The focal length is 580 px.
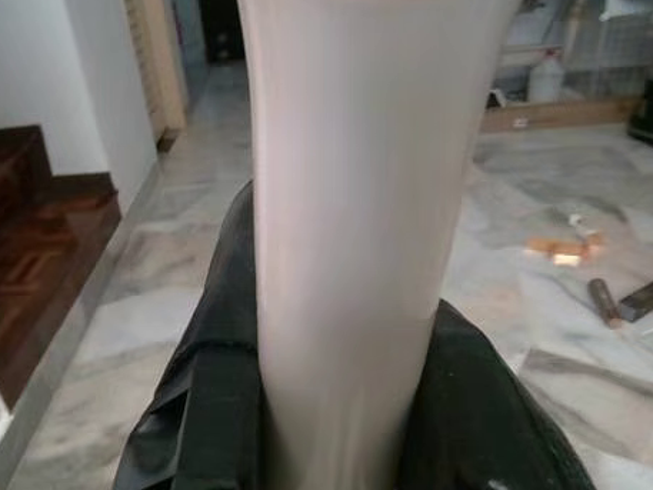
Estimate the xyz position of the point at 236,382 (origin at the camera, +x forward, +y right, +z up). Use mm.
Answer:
(67, -11, -16)

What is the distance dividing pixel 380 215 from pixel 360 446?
0.105ft

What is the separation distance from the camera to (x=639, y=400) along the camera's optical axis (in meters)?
1.104

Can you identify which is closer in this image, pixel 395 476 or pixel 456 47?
pixel 456 47

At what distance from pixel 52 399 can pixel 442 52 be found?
1311mm

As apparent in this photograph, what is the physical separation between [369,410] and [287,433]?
0.011 metres

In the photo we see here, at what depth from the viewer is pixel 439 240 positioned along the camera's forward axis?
0.062 m

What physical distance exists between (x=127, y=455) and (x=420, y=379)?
0.117ft

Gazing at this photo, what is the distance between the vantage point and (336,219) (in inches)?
2.22

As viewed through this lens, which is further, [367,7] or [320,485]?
[320,485]

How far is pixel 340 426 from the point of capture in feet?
0.227

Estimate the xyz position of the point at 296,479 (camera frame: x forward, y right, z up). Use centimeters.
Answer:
(7.6, -0.4, -3.1)

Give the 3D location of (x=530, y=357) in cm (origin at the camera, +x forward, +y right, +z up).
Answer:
(122.2, 42.0, -23.4)

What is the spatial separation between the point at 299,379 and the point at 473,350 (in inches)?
0.91

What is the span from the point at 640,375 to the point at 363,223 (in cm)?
128.6

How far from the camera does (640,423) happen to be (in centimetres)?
105.5

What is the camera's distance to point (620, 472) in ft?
3.168

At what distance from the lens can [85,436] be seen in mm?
1079

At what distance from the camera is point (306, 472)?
0.245ft

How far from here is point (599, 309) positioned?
4.440 ft
